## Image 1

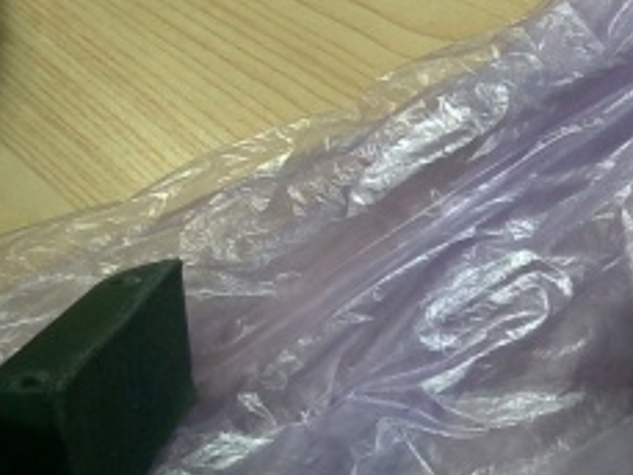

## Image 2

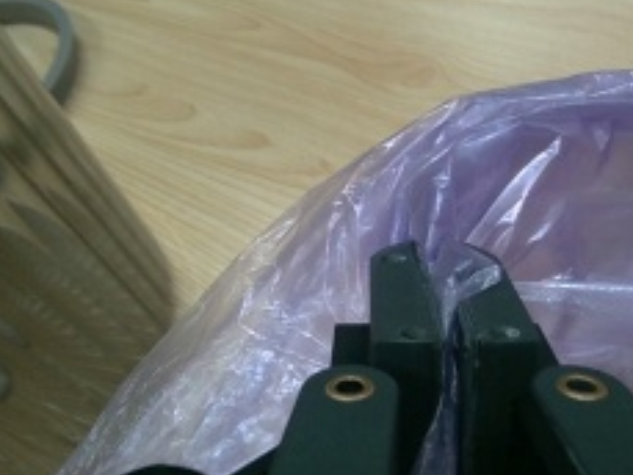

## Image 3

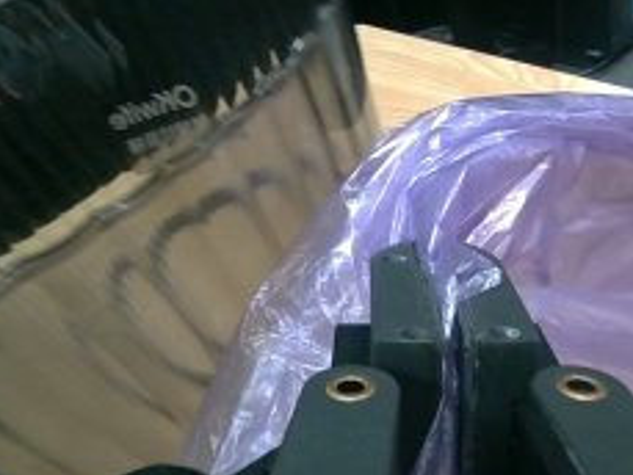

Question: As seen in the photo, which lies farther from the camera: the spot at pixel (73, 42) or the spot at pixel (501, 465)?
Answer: the spot at pixel (73, 42)

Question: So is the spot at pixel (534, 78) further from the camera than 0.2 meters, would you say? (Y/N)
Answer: Y

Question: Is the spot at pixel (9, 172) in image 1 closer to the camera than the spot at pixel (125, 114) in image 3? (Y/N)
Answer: Y

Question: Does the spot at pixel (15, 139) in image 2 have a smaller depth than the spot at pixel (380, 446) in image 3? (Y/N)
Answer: N

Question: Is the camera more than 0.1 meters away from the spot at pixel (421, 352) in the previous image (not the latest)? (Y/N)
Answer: N

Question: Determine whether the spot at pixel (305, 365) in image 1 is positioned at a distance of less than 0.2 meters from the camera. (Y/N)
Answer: Y

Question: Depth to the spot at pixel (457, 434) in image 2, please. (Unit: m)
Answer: 0.079 meters

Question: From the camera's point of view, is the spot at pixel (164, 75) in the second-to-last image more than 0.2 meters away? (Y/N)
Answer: Y

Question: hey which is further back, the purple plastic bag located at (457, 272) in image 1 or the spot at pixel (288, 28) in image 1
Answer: the spot at pixel (288, 28) in image 1

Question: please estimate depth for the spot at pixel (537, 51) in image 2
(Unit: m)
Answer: 0.237 meters

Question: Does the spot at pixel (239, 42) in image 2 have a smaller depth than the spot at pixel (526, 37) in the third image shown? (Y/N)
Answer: Y

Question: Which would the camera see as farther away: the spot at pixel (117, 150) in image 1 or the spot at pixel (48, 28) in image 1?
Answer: the spot at pixel (48, 28) in image 1

